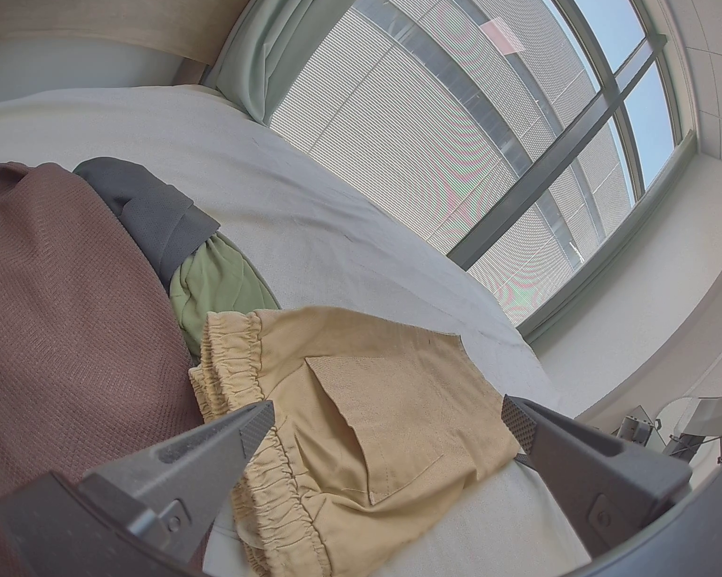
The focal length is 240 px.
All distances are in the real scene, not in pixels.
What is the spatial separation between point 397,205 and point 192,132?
104.9 cm

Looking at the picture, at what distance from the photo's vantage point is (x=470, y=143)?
3.485 ft

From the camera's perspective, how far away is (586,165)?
3.526ft

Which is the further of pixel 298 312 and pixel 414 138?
pixel 414 138

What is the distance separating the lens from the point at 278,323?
0.525ft

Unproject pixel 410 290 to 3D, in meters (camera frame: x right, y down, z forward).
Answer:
(0.112, 0.005, 0.549)

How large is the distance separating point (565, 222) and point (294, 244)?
1825mm

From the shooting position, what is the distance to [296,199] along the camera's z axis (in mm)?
480

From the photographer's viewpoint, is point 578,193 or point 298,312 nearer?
point 298,312

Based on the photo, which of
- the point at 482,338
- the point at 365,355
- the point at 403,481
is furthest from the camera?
the point at 482,338

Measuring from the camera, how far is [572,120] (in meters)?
0.948

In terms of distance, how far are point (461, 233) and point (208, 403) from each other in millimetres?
1533

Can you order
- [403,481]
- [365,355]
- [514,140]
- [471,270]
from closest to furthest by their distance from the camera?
[403,481]
[365,355]
[514,140]
[471,270]

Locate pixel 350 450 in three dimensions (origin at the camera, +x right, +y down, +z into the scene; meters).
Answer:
(-0.008, 0.105, 0.142)

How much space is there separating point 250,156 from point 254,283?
430 millimetres

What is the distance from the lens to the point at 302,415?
0.495 feet

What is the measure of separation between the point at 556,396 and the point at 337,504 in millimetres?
1121

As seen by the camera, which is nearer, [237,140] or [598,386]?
[237,140]

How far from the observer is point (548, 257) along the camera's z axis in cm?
146.1

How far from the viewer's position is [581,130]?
2.931ft

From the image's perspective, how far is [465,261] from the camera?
139.7cm

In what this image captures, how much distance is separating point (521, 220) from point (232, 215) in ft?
5.145

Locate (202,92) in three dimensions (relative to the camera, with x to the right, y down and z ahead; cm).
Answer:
(-53.3, -62.6, 57.7)
